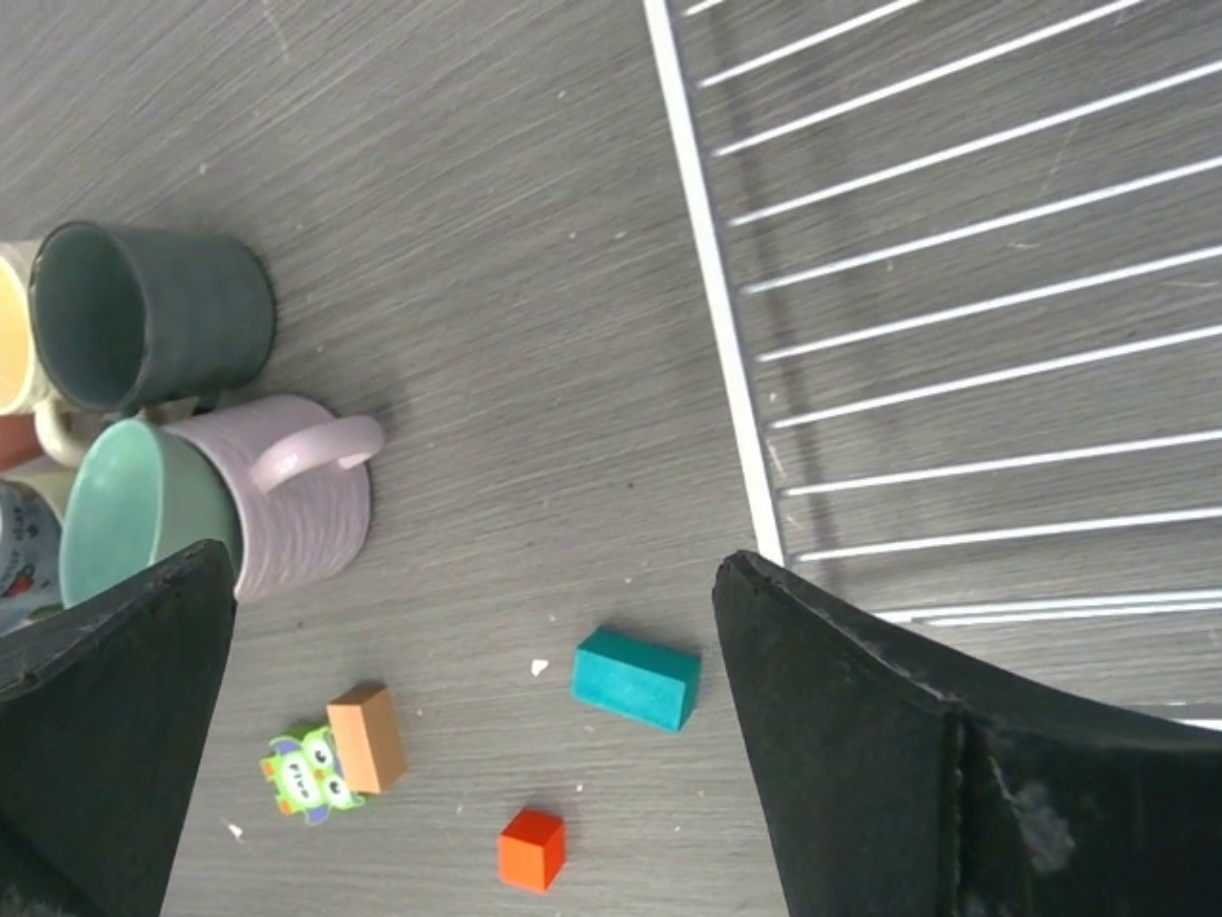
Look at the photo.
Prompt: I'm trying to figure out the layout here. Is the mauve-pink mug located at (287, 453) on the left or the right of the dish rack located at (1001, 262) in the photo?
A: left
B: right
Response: A: left

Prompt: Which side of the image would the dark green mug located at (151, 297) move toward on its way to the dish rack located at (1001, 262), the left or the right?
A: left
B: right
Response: B: right

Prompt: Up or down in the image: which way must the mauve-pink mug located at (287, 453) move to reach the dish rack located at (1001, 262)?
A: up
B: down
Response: A: up

